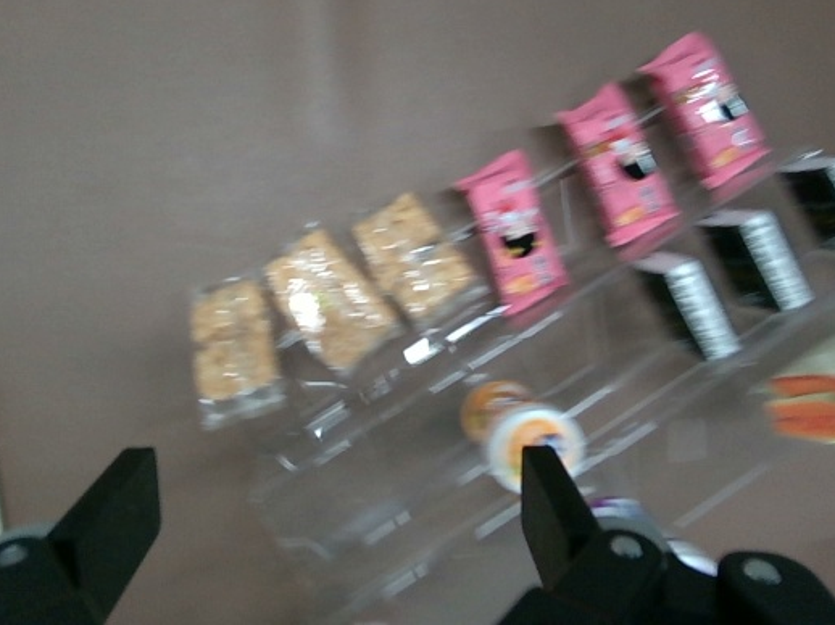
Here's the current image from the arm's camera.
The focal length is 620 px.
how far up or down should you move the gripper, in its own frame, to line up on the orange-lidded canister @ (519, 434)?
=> down 98 millimeters
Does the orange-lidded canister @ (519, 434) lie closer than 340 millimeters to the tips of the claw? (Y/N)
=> Y
